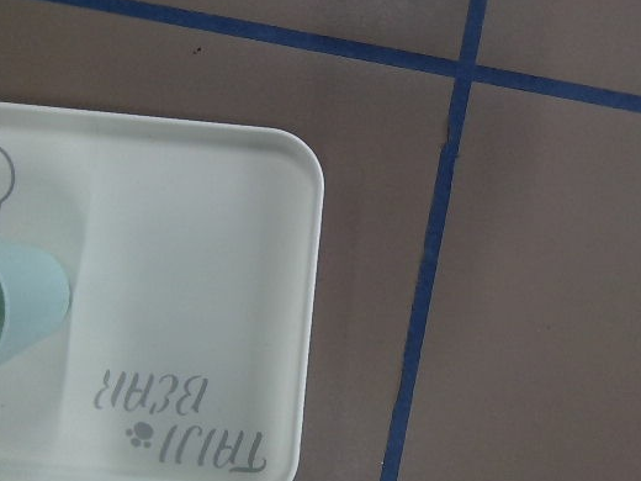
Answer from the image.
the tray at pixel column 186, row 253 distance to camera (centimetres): 34.3
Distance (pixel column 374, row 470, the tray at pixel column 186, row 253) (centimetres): 17.3
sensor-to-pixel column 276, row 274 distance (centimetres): 34.2
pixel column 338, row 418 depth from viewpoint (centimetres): 34.3
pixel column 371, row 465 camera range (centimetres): 34.3
